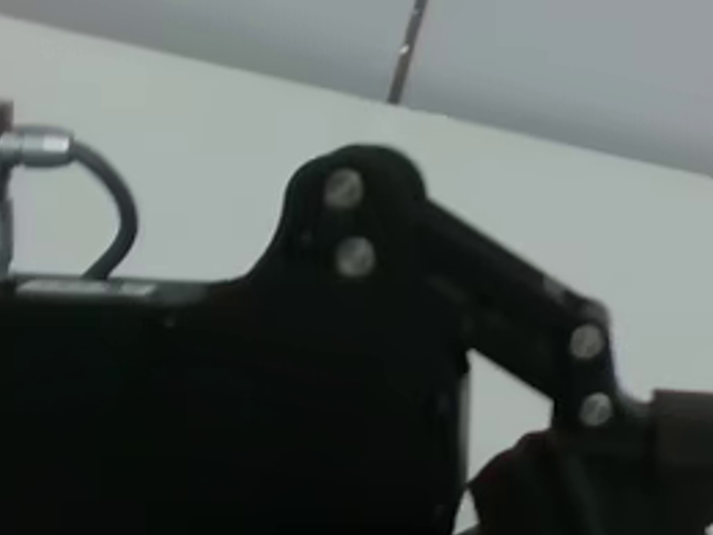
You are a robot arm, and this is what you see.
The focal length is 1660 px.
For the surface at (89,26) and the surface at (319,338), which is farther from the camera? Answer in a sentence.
The surface at (89,26) is further away.
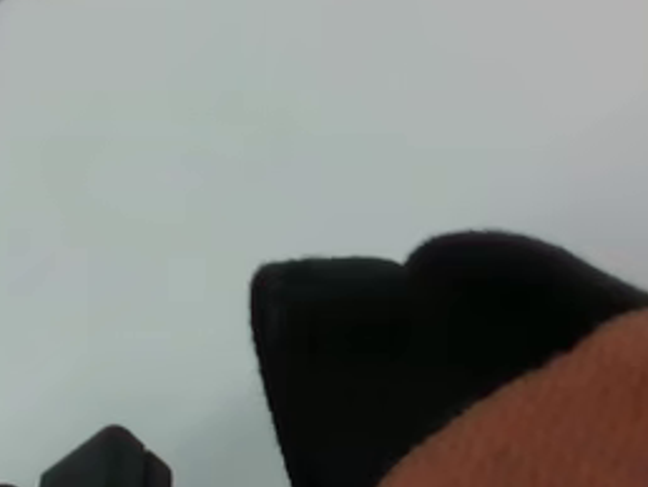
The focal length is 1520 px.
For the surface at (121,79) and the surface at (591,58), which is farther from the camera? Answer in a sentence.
The surface at (121,79) is further away.
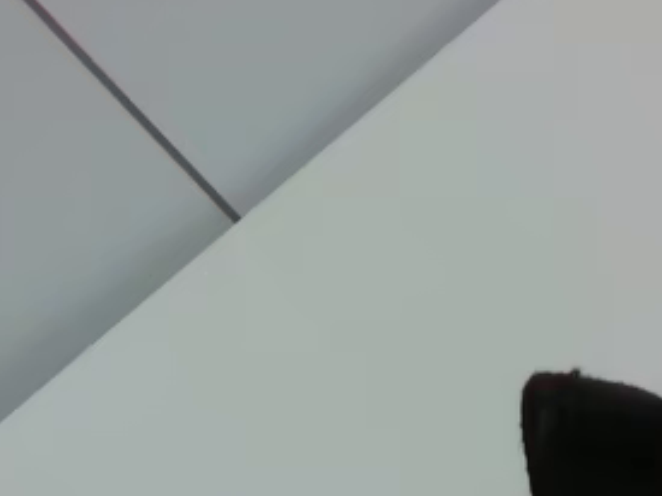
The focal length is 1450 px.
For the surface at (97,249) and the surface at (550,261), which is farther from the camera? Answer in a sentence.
The surface at (97,249) is further away.
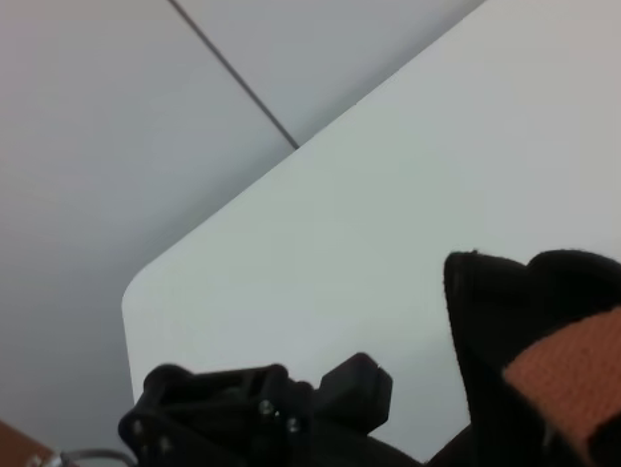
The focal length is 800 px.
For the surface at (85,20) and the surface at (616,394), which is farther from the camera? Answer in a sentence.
The surface at (85,20) is further away.
